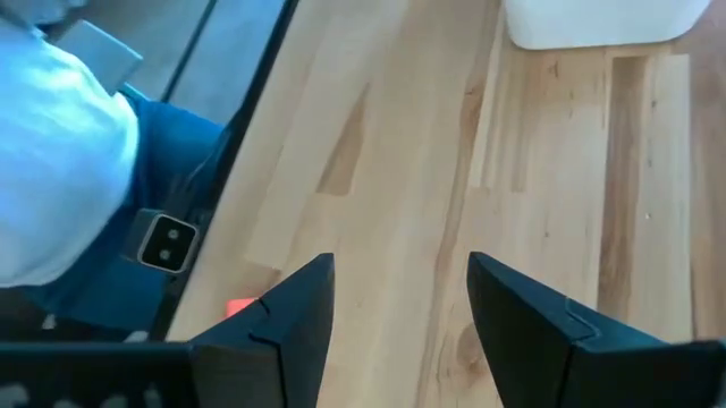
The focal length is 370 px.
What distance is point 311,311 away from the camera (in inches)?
3.01

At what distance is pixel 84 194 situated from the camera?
64.4cm

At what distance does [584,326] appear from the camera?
0.064m

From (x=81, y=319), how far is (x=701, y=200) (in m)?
0.969

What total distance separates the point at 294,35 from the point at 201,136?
0.467 m

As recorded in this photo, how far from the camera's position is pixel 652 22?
0.801 feet

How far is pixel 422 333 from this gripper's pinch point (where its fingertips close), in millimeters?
152

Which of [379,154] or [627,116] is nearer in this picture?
[627,116]

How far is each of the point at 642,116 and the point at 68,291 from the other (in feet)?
3.038

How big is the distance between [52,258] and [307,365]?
787mm

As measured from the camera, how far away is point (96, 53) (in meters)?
0.676

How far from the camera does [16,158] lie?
21.28 inches

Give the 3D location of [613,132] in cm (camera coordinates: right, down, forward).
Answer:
(16.5, -5.0, 24.9)

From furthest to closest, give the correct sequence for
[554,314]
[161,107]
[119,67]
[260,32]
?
[260,32]
[161,107]
[119,67]
[554,314]

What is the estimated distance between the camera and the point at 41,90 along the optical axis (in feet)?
1.865

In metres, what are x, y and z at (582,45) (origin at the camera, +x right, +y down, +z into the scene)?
(0.161, -0.121, 0.277)

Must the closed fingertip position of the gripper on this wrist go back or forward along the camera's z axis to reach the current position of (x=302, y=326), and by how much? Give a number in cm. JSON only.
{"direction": "back", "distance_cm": 3.9}

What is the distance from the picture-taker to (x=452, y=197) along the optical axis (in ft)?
0.892

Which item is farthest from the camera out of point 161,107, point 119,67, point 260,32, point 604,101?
point 260,32

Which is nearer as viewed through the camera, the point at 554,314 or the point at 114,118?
the point at 554,314

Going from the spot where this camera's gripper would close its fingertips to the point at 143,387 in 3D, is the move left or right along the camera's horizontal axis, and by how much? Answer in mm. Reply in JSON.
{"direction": "left", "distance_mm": 33}

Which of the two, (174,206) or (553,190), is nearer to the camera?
(553,190)

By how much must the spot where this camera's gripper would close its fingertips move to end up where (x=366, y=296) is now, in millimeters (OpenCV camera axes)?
(-13, 47, 157)

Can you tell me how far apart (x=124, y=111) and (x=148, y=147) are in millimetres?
82

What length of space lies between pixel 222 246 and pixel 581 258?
0.930 ft

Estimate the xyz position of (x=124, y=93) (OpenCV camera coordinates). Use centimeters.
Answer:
(-53.7, -24.4, 79.4)

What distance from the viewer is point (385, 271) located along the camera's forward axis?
26.9 centimetres
